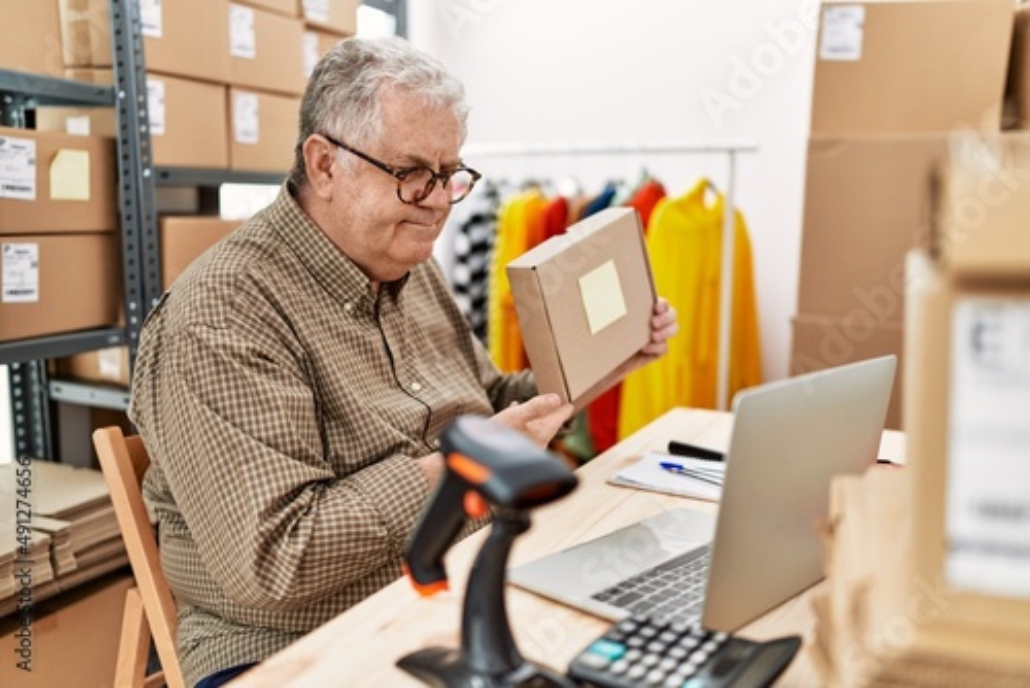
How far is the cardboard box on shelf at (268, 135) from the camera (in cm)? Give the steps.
Edge pixels: (262, 92), (262, 172)
True size: about 19.3 cm
Apparent size = 172 - 92 = 80 px
Focal length: about 920 px
Depth = focal length * true size / apparent size = 920 * 19.3 / 80 = 221.9 cm
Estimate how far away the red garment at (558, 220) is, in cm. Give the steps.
Edge pixels: (557, 196), (556, 234)
True size: about 11.8 cm
Apparent size = sqrt((557 - 556)^2 + (234 - 196)^2) = 38 px
Depth = focal length * true size / apparent size = 920 * 11.8 / 38 = 285.7 cm
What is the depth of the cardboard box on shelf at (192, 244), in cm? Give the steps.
Edge pixels: (162, 289), (240, 220)
True size: about 22.1 cm
Apparent size = sqrt((240 - 162)^2 + (289 - 220)^2) = 104 px
Depth = focal length * true size / apparent size = 920 * 22.1 / 104 = 195.5 cm
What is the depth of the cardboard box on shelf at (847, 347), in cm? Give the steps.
Edge pixels: (888, 324), (888, 428)
True size: about 24.3 cm
Apparent size = 428 - 324 = 104 px
Depth = focal length * true size / apparent size = 920 * 24.3 / 104 = 215.0 cm
